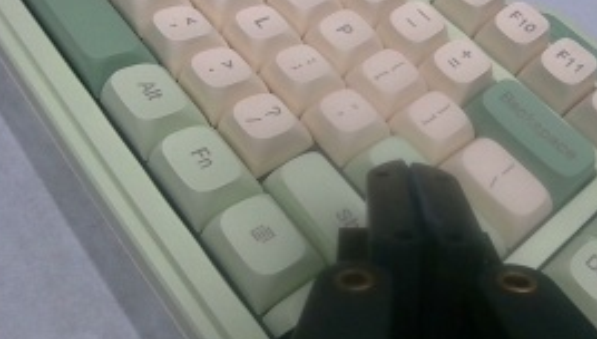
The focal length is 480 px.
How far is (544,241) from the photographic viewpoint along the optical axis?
11.1cm

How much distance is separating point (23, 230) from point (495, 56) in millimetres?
138

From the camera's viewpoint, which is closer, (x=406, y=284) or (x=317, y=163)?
(x=406, y=284)

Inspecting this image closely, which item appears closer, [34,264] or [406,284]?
[406,284]

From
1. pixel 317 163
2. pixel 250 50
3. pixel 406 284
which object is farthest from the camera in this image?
pixel 250 50

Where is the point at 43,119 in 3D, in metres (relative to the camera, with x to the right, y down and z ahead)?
(-0.066, -0.013, 0.137)

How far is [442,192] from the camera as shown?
8.5 centimetres

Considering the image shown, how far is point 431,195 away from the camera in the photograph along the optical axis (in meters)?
0.084

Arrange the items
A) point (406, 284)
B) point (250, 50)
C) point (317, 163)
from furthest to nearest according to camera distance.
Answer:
point (250, 50), point (317, 163), point (406, 284)

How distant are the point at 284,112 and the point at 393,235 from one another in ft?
0.180

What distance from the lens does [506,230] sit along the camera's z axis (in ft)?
0.356

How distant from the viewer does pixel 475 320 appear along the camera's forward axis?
2.56 inches

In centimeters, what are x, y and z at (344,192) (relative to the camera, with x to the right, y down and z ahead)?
(1.0, 0.5, 10.6)

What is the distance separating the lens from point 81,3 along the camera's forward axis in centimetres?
13.7

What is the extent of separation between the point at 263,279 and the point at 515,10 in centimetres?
11.2

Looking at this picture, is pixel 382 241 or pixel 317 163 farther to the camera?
pixel 317 163

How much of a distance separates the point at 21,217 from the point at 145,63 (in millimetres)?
50

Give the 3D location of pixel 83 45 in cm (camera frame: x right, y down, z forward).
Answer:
(-5.3, -3.1, 12.9)

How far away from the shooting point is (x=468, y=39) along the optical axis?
146 mm

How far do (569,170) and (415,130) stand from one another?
4.0 centimetres

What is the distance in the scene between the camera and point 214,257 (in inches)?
4.17

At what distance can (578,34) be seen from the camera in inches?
5.99

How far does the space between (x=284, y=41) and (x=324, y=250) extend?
63 mm
